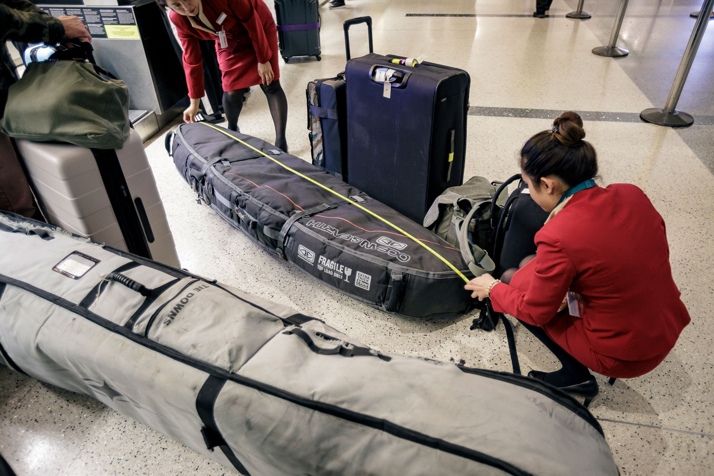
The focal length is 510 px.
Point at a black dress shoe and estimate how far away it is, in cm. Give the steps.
Pixel: (574, 389)
Opposite edges: (528, 373), (597, 394)
Apparent size = √((597 − 528)² + (394 − 373)²) = 72 px
Actual size ≈ 23.2 cm
Depth = focal length × actual size / apparent size = 510 × 23.2 / 72 = 164.3 cm
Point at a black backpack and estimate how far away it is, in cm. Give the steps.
Pixel: (510, 248)
Opposite edges: (513, 371), (519, 174)
Apparent size = √((519 − 513)² + (371 − 174)²) = 197 px
Actual size ≈ 72.1 cm
Depth = focal length × actual size / apparent size = 510 × 72.1 / 197 = 186.7 cm
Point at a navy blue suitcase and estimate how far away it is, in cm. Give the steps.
Pixel: (404, 129)
Opposite edges: (368, 17), (421, 221)
Apparent size = √((421 − 368)² + (221 − 17)²) = 211 px
Actual size ≈ 93.2 cm
Depth = focal length × actual size / apparent size = 510 × 93.2 / 211 = 225.3 cm
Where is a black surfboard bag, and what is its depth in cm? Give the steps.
Pixel: (322, 224)
Opposite edges: (167, 136), (469, 305)
Apparent size = √((469 − 167)² + (305 − 136)²) = 346 px
Actual size ≈ 147.2 cm
Depth = focal length × actual size / apparent size = 510 × 147.2 / 346 = 217.0 cm
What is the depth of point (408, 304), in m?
1.937
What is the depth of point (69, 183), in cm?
166.5
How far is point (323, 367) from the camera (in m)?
1.296
